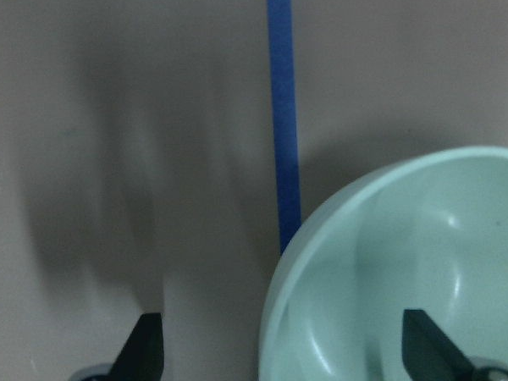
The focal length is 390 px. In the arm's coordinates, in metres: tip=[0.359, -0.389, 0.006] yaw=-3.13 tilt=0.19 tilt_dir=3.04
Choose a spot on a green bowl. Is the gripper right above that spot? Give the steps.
Green bowl: at (421, 233)
Spot straight below the gripper: (279, 319)
Gap right in the image ≈ 0.059 m
Gap up in the image ≈ 0.034 m
Image right, in the arm's axes = (cos(yaw), sin(yaw)) = (cos(-3.13), sin(-3.13)) = (-1.000, -0.012)
Image up, in the arm's axes = (-sin(yaw), cos(yaw)) = (0.012, -1.000)
Move = gap right × image right + gap up × image up = 0.059 × (-1.000, -0.012) + 0.034 × (0.012, -1.000) = (-0.059, -0.035) m
New position = tip + move = (0.359, -0.389) + (-0.059, -0.035) = (0.300, -0.424) m
Distance to move = √((-0.059)² + (-0.035)²) = 0.069 m
Lined up (within 0.02 m)? 0.069 ≥ 0.02, so no
